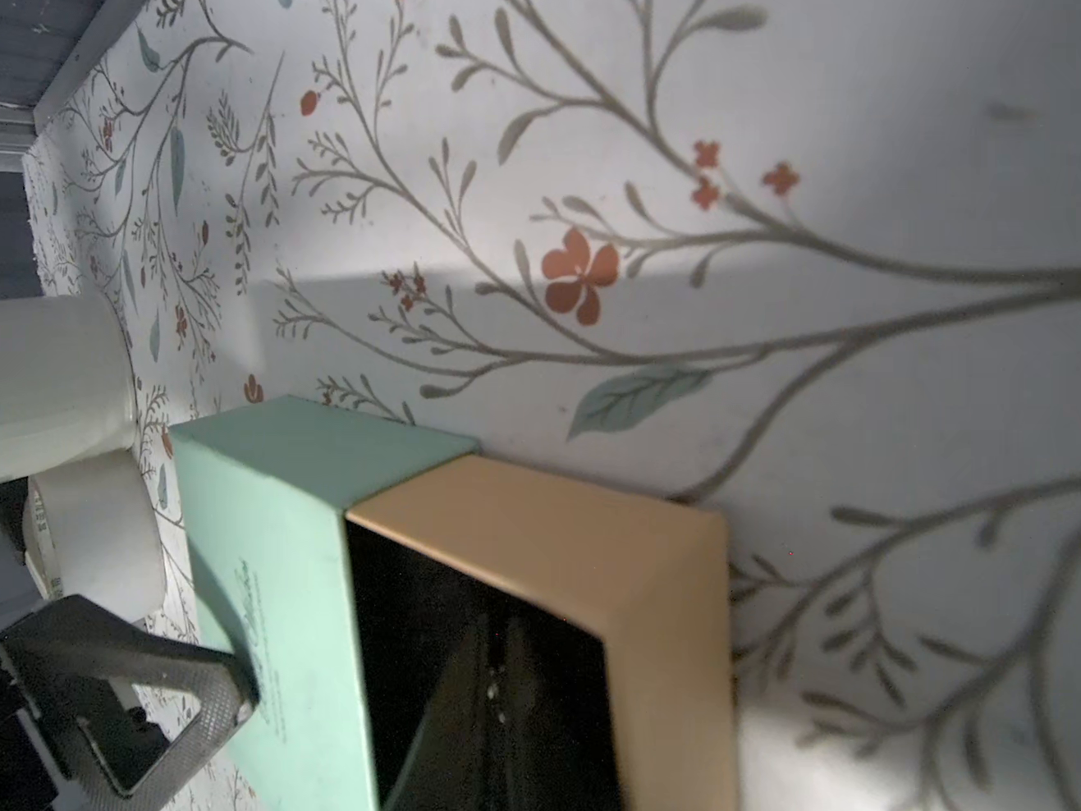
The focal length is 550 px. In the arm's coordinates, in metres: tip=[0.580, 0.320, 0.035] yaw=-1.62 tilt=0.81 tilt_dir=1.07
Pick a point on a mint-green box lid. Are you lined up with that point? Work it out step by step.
Mint-green box lid: pixel (281, 462)
Spot straight below the gripper: (567, 604)
Gap right in the picture ≈ -0.057 m
Gap up in the picture ≈ 0.019 m
Picture right, in the arm's axes = (cos(yaw), sin(yaw)) = (cos(-1.62), sin(-1.62)) = (-0.049, -0.999)
Picture up, in the arm's axes = (-sin(yaw), cos(yaw)) = (0.999, -0.049)
Move = gap right × picture right + gap up × picture up = -0.057 × (-0.049, -0.999) + 0.019 × (0.999, -0.049) = (0.022, 0.056) m
Goal = tip + move = (0.580, 0.320) + (0.022, 0.056) = (0.602, 0.376) m
Distance to move = √(0.022² + 0.056²) = 0.060 m
Lined up (within 0.02 m)? 0.060 ≥ 0.02, so no
